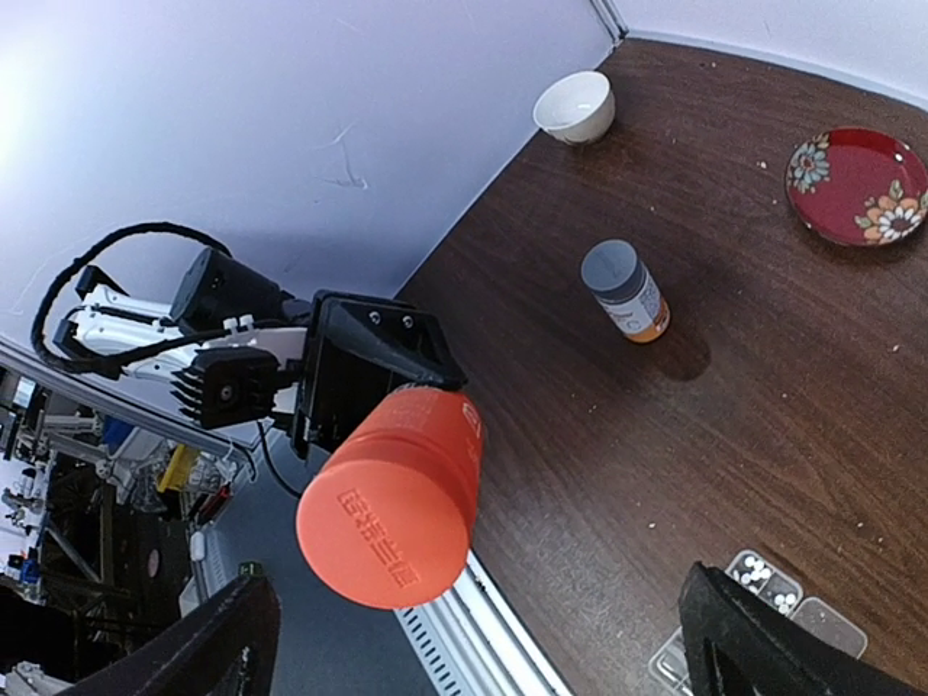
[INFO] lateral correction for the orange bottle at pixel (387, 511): Left by 2.5 cm
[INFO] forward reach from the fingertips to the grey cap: 32.7 cm
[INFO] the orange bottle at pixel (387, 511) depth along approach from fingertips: 3.8 cm
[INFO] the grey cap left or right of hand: Right
